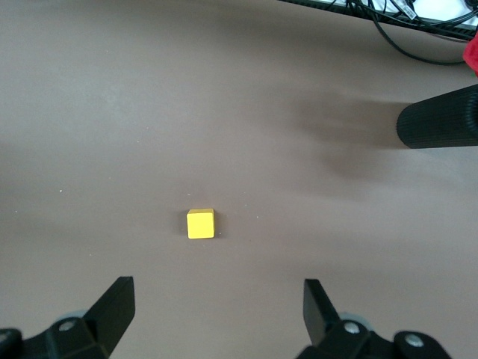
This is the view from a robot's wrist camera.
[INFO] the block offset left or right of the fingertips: Left 65mm.
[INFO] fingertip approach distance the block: 391mm.
